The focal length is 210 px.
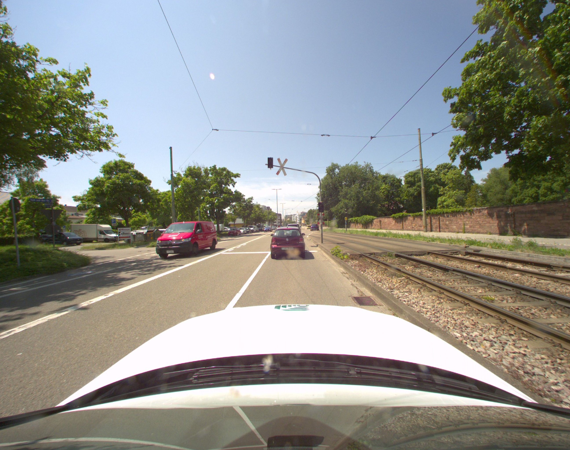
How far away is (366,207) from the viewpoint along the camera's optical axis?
5635 centimetres

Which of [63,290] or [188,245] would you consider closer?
[63,290]

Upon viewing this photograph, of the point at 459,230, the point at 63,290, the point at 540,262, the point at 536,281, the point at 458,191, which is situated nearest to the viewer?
the point at 536,281

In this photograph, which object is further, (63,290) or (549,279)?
(63,290)

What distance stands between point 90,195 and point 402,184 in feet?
283

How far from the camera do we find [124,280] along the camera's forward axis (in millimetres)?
6354

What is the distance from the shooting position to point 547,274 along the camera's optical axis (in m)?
5.22

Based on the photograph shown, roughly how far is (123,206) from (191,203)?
27.7 ft

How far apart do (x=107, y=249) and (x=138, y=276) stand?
18.8m

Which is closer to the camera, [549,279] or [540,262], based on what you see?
[549,279]

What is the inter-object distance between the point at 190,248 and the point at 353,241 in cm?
1142

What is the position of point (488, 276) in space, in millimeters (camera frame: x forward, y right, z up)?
(5142, 4810, -1250)

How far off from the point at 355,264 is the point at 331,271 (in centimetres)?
136

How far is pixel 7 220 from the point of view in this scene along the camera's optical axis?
28.0m

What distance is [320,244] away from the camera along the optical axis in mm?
15007

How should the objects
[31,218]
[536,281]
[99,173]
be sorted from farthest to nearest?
[31,218], [99,173], [536,281]

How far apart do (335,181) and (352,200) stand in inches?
392

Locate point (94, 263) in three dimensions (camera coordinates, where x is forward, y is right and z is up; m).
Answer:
(11.67, -10.66, -2.13)

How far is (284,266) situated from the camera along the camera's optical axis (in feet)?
25.9

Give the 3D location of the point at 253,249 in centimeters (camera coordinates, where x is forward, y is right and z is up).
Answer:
(1397, -236, -165)

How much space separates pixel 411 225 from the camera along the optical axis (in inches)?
1020

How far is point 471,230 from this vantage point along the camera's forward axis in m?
17.2

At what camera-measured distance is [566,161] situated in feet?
33.7
